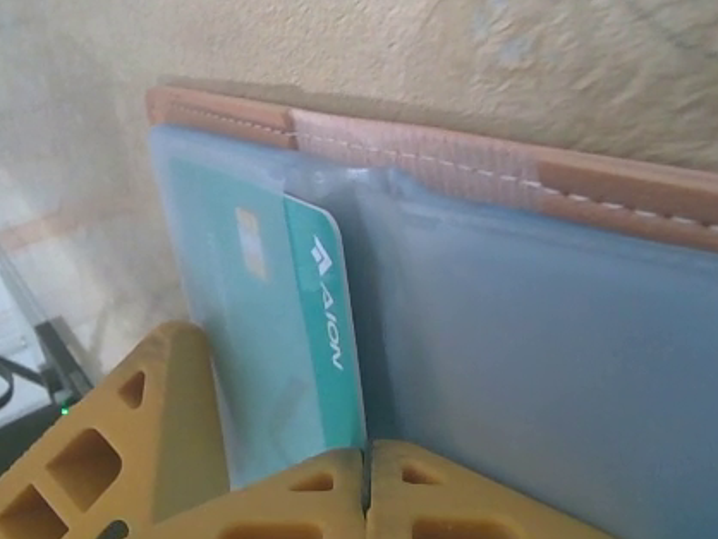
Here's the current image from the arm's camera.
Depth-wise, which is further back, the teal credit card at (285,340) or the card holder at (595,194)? teal credit card
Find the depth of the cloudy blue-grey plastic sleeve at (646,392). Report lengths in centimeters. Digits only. 6.3
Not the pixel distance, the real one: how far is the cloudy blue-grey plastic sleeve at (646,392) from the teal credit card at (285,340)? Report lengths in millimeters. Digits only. 57
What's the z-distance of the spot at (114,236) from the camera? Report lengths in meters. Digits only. 0.219
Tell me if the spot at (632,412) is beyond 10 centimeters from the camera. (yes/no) No
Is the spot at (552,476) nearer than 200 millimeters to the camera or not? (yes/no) Yes
